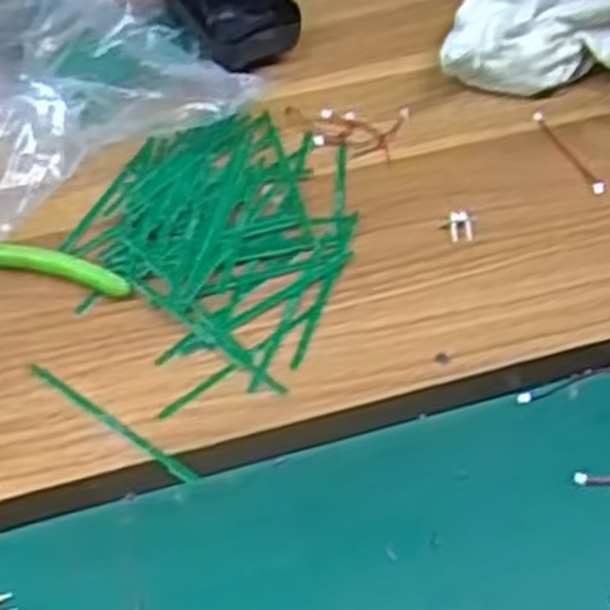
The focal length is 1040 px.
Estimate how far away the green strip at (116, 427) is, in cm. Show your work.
Edge pixels: (33, 364), (194, 481)
Physical span ≈ 7.9 cm
Apparent span = √((194 - 33)² + (481 - 364)²) = 199 px
Depth = focal length × physical span / apparent span = 1040 × 7.9 / 199 = 41.3 cm
